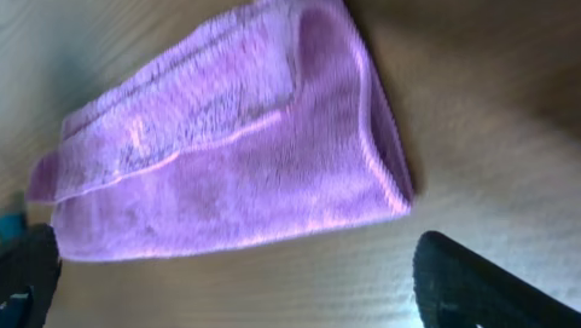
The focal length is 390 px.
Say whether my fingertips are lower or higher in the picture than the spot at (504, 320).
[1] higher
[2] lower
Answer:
[1]
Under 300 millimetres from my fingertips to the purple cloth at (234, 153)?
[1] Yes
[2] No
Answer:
[1]
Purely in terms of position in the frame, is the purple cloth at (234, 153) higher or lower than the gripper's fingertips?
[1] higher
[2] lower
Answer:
[1]
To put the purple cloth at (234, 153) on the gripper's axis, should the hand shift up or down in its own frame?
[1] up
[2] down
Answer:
[2]
